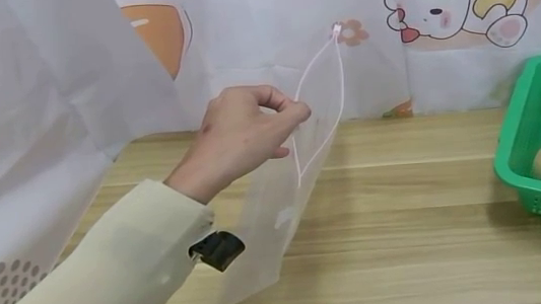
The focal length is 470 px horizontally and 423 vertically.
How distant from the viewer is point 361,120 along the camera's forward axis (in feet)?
2.383

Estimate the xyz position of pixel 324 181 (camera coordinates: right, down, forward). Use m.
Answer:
(0.073, 0.046, 0.665)

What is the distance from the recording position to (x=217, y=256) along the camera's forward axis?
39.5 centimetres

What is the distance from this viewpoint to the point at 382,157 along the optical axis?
65.5 centimetres

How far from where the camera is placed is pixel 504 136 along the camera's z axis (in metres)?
0.495

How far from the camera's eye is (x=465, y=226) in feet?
1.789

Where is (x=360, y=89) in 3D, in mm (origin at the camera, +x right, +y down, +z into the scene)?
(126, -99, 674)

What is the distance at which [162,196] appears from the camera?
357 mm

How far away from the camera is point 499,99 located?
2.120 ft

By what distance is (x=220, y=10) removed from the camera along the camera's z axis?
0.620m

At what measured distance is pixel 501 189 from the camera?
562 mm

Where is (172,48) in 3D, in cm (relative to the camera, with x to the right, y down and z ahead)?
(-11.5, -14.2, 61.8)
